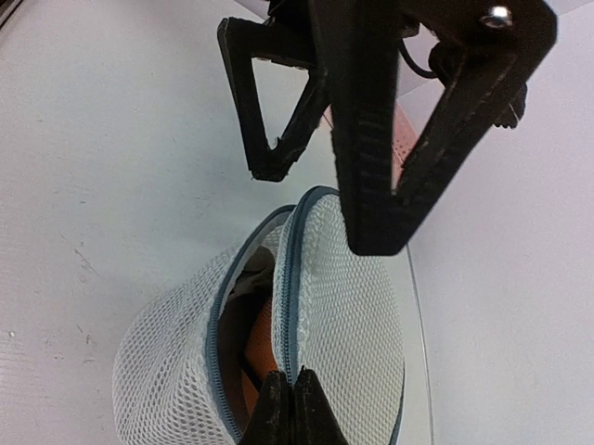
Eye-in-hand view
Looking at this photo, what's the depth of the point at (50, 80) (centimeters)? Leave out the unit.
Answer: 20.7
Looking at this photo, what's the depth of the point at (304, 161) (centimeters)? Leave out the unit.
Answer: 44.3
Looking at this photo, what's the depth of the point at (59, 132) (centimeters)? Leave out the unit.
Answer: 20.7
